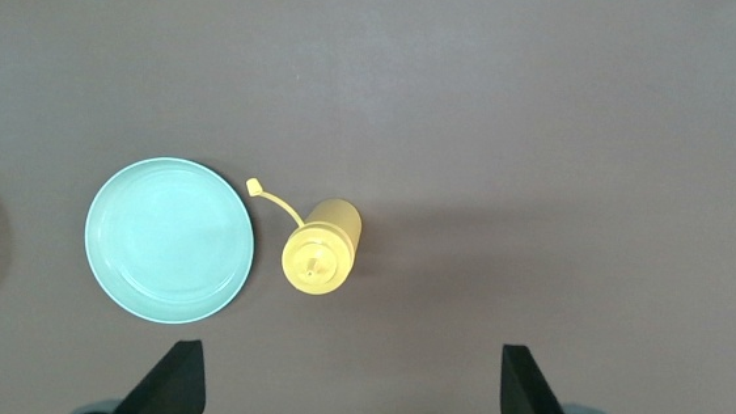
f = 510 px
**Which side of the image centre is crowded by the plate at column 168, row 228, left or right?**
left

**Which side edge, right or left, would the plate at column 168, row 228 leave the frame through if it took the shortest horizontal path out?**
left

